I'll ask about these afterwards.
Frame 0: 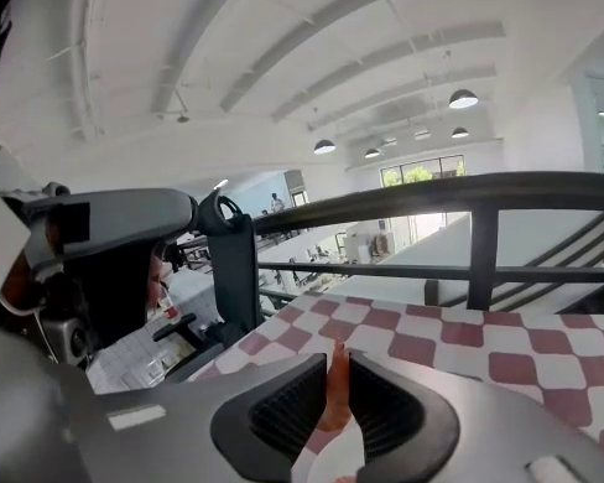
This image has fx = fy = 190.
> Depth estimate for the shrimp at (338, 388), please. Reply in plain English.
The shrimp at (338, 388) is at a depth of 8.8 cm.
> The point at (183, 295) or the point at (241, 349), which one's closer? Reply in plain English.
Between the point at (183, 295) and the point at (241, 349), the nearer to the camera turns out to be the point at (241, 349).
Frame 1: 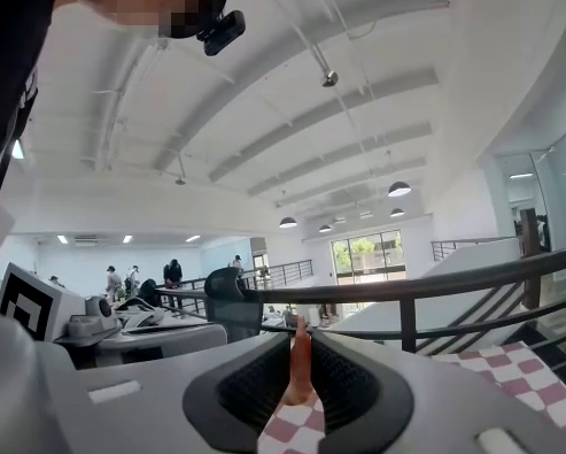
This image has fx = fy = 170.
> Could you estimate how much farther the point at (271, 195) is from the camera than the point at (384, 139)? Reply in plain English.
Measured from the camera, the point at (271, 195) sits behind the point at (384, 139) by 241.5 cm.
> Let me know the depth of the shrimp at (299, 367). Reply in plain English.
Relative to the camera, the shrimp at (299, 367) sits at a depth of 8.7 cm.
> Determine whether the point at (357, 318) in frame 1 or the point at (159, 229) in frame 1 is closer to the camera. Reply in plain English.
Comparing the point at (357, 318) in frame 1 with the point at (159, 229) in frame 1, the nearer to the camera is the point at (357, 318) in frame 1.
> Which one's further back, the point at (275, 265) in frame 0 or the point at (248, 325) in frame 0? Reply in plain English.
Of the point at (275, 265) in frame 0 and the point at (248, 325) in frame 0, the one farther from the camera is the point at (275, 265) in frame 0.
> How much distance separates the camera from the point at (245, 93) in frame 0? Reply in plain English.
The point at (245, 93) in frame 0 is at a depth of 337.9 cm.
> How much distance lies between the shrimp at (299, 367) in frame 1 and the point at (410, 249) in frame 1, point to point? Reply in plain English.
The vector from the shrimp at (299, 367) in frame 1 to the point at (410, 249) in frame 1 has a length of 627.5 cm.
